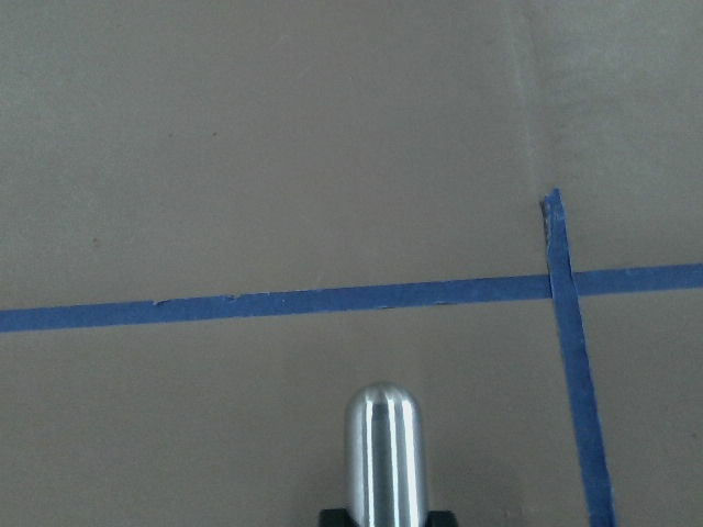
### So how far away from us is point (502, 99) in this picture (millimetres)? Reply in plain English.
About 228 mm from the camera.

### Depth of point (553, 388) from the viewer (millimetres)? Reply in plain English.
Depth: 194 mm.

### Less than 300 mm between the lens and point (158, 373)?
yes

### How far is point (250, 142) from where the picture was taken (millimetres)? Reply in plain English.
Its depth is about 233 mm.

